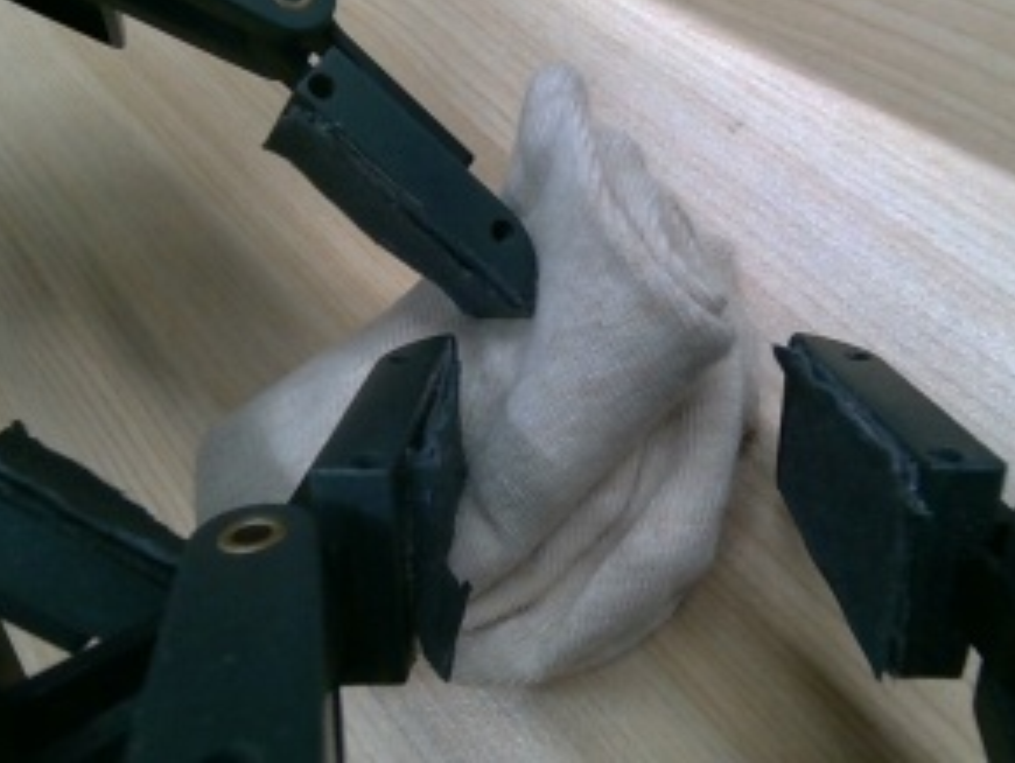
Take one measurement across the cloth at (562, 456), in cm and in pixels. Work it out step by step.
Physical size ~ 5.3 cm
Endpoints: (396, 303), (695, 578)
Size in the image = sqrt((695 - 396)**2 + (578 - 303)**2) = 406 px
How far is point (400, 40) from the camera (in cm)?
17.1
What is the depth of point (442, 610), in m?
0.07
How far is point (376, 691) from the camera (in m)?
0.12
